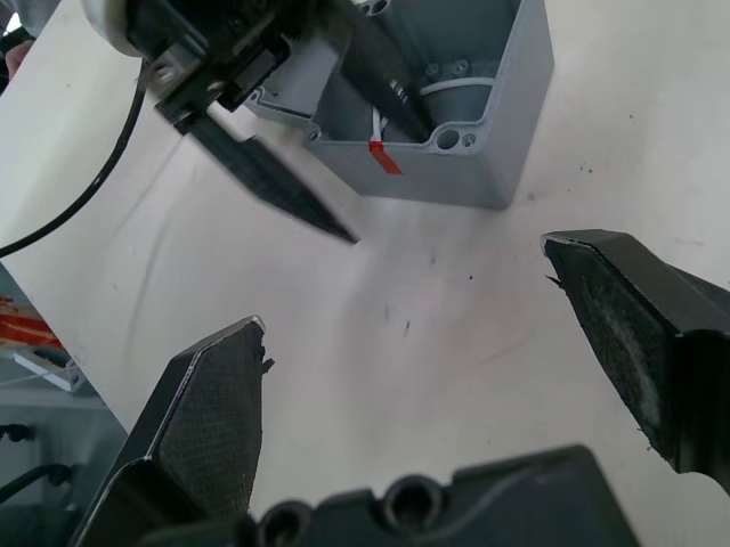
Point [128, 374] is it farther from camera than point [692, 242]? Write 1 for yes and 0 for no.
Answer: 1
How far is point [583, 103] from me, looking through this camera?
Answer: 176mm
How far off is point [191, 86] from point [519, 127]?
Answer: 113mm
